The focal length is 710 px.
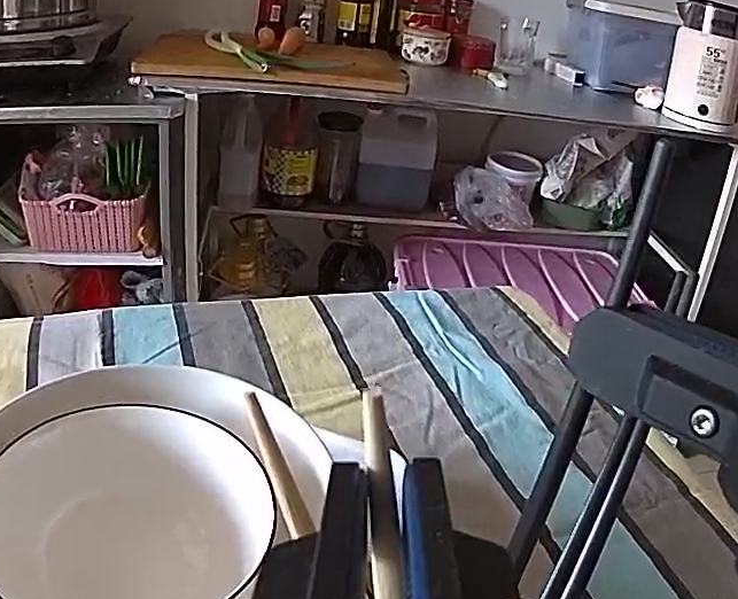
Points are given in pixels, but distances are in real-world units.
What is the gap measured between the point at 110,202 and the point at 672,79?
40.16 inches

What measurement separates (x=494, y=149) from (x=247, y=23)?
633 mm

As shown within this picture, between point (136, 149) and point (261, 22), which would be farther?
point (261, 22)

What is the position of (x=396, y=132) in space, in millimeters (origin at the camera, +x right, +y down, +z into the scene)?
(56, -342, 1423)

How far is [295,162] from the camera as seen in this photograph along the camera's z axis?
1427mm

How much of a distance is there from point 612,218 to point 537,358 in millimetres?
1172

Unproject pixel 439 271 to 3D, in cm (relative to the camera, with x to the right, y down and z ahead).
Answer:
(14.2, -5.7, 143.3)

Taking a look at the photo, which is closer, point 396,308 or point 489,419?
point 489,419

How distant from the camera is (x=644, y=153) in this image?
1.543 metres

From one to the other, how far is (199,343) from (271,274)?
3.465 ft

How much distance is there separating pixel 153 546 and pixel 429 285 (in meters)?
1.151

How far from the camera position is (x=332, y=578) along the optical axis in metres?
0.086

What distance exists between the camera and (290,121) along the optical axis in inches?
53.98

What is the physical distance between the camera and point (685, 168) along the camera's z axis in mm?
1488

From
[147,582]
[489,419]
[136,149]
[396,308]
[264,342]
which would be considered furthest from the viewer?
[136,149]

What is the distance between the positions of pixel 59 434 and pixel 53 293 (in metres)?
1.243

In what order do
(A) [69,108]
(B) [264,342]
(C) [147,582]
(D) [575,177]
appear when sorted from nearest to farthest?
1. (C) [147,582]
2. (B) [264,342]
3. (A) [69,108]
4. (D) [575,177]

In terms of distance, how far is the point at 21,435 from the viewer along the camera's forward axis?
10.27 inches

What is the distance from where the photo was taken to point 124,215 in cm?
110.9

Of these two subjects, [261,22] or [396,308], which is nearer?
[396,308]

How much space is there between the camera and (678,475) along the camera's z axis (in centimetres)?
39.0

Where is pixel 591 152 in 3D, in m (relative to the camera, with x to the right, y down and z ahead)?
(0.456, -0.302, 1.377)

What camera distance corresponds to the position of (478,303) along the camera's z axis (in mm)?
551
